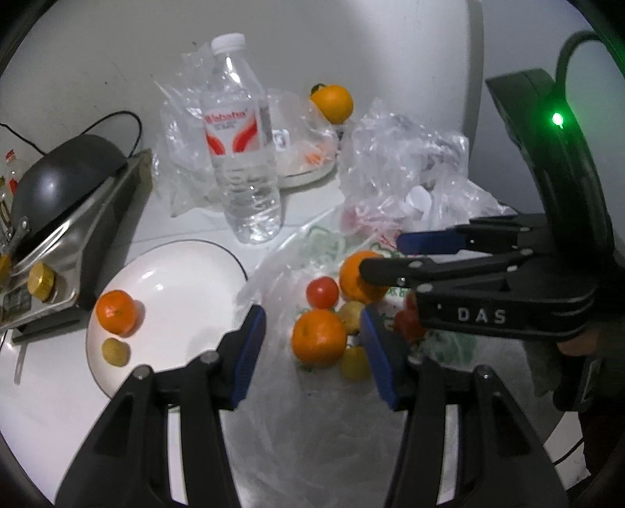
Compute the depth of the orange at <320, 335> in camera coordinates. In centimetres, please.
14.9 centimetres.
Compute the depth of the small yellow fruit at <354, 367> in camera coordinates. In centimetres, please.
14.5 centimetres.
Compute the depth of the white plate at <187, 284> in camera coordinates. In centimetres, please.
21.6 centimetres.
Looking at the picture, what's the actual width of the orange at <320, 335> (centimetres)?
3.8 centimetres.
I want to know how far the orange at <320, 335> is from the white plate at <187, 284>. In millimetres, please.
148 millimetres.
